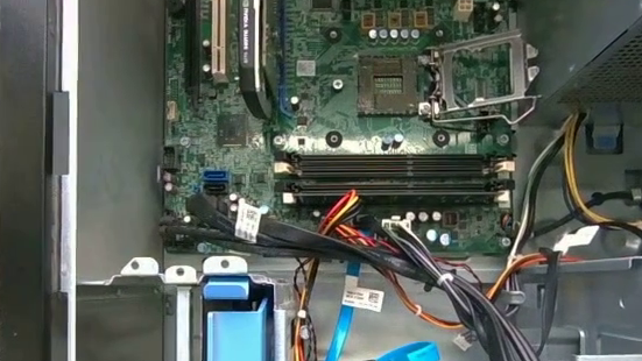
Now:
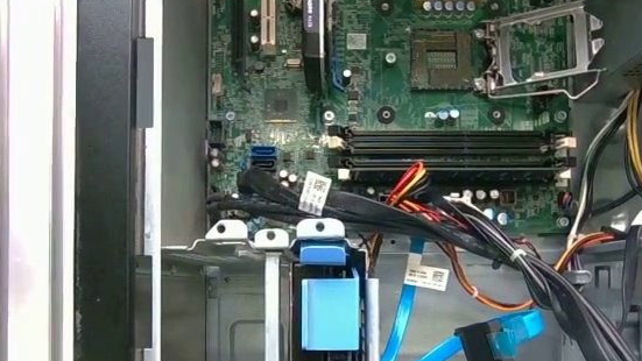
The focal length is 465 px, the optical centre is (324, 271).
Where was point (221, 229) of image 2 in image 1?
[135, 266]
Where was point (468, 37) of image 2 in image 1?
[414, 63]
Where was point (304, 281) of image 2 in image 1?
[210, 314]
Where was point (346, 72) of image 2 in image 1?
[294, 99]
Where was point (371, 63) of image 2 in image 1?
[319, 89]
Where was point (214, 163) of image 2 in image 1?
[168, 187]
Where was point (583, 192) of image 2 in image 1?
[524, 213]
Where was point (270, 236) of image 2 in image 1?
[180, 273]
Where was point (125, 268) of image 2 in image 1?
[40, 305]
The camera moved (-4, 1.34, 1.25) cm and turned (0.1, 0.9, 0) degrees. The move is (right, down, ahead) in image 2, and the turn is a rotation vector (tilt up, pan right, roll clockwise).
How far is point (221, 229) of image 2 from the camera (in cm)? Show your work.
Same point in image 1: (135, 266)
Lens distortion: small
Corrected for the turn = (135, 266) rotated by (-0.1, -0.9, 0) degrees = (126, 267)
Disparity in x = 126 - 221 = -95 px
Pixels from centre = 126 - 324 = -198 px
Depth = (focal length × move right - pixels from centre × move ahead) / disparity = (465 × (-4) - (-198) × 1.25) / (-95) = (-1860 - (-247.5)) / (-95) = -1612.5 / (-95) = 17.0 cm
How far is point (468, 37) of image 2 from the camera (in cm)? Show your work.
Same point in image 1: (414, 63)
Lens distortion: small
Corrected for the turn = (414, 63) rotated by (-0.1, -0.9, 0) degrees = (406, 65)
Disparity in x = 406 - 468 = -62 px
Pixels from centre = 406 - 324 = 82 px
Depth = (focal length × move right - pixels from centre × move ahead) / disparity = (465 × (-4) - 82 × 1.25) / (-62) = (-1860 - 102.5) / (-62) = -1962.5 / (-62) = 31.7 cm
